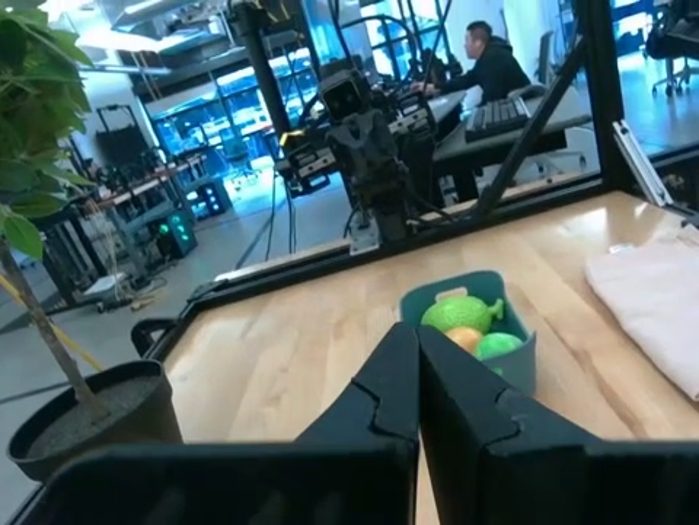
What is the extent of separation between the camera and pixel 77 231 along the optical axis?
4.465 metres

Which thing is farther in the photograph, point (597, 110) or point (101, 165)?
point (101, 165)

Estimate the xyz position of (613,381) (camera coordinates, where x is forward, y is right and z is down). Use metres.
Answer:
(0.357, 0.208, 0.094)

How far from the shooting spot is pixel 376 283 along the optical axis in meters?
0.694

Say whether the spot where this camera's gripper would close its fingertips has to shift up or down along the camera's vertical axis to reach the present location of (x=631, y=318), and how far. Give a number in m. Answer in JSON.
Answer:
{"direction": "down", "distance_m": 0.029}

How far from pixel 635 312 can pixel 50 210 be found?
47.6cm

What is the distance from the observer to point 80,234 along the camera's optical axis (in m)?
4.470

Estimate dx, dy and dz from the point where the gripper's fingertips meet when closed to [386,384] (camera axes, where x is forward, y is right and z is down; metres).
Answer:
(-0.034, -0.011, -0.001)

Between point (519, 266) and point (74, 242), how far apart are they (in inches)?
186.90

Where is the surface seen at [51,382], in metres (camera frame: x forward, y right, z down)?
(3.028, -1.860, 0.753)

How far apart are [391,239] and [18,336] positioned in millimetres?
4598

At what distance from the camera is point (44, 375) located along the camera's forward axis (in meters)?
3.181

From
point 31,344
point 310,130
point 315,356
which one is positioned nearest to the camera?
point 315,356

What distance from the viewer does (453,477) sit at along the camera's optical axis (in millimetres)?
74

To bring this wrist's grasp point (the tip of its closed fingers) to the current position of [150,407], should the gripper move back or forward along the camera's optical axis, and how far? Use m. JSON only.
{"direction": "forward", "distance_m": 0.267}

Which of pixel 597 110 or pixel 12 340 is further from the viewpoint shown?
pixel 12 340

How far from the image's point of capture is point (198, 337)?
0.721 meters

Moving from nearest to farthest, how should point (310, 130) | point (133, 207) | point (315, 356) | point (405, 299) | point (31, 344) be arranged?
1. point (405, 299)
2. point (315, 356)
3. point (310, 130)
4. point (31, 344)
5. point (133, 207)

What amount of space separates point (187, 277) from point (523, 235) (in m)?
3.742

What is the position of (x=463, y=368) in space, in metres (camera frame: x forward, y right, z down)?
(0.081, 0.020, 0.018)

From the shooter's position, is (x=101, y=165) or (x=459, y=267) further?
(x=101, y=165)

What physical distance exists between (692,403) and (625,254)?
0.224 m

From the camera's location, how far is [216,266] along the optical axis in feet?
13.422

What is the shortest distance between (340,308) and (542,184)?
448mm

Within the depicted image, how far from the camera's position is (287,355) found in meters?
0.579

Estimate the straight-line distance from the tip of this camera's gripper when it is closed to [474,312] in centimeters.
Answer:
35.5

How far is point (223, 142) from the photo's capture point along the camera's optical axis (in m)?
4.980
